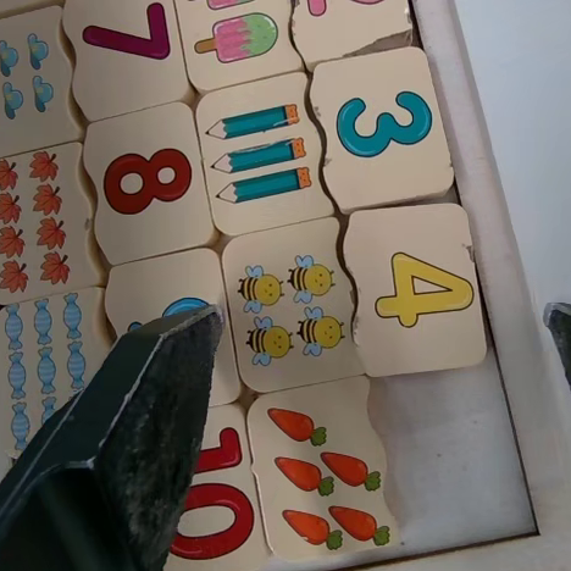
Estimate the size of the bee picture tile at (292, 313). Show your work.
Physical size ~ 3.5 cm
Endpoints: (278, 229), (304, 385)
Size in pixels = sqrt((304 - 278)**2 + (385 - 229)**2) = 158 px
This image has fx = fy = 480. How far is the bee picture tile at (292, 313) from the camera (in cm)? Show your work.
Depth = focal length * physical size / size in pixels = 480 * 3.5 / 158 = 10.6 cm
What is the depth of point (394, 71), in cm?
10.8
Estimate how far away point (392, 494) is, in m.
0.102
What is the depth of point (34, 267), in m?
0.112
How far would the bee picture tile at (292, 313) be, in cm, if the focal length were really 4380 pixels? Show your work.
Depth = focal length * physical size / size in pixels = 4380 * 3.5 / 158 = 97.0 cm
